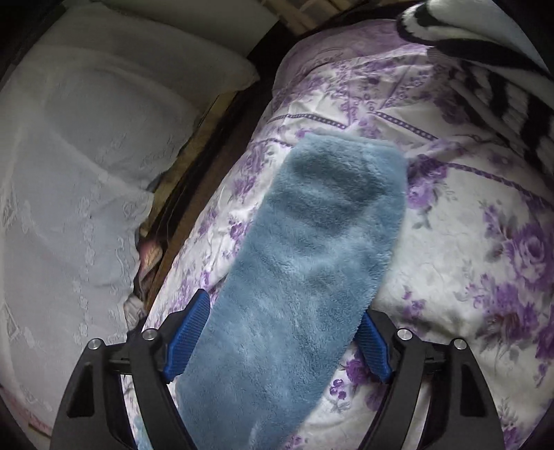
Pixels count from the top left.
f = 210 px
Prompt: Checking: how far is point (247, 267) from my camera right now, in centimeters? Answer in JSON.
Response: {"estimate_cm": 15.4}

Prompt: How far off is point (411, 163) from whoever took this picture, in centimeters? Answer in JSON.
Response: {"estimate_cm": 10.4}

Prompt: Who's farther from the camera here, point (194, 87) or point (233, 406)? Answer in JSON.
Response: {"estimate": "point (194, 87)"}

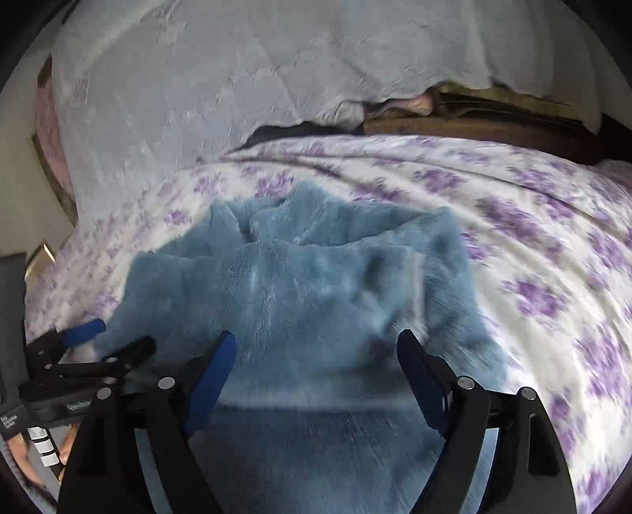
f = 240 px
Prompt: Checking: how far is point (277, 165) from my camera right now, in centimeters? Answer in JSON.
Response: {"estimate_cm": 37.9}

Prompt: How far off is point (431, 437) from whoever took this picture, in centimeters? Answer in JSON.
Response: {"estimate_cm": 8.7}

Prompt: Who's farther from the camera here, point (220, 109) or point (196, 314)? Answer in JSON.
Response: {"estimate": "point (220, 109)"}

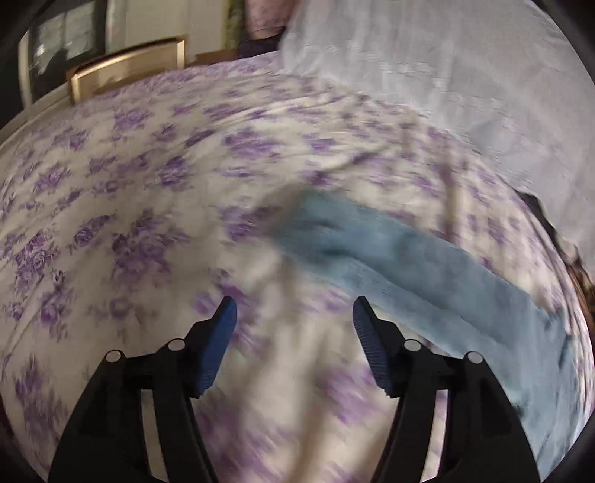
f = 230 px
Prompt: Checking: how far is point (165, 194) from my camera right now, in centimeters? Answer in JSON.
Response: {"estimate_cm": 18.0}

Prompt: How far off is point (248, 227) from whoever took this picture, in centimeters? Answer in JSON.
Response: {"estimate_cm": 18.1}

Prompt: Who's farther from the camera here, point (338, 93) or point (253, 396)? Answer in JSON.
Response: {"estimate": "point (338, 93)"}

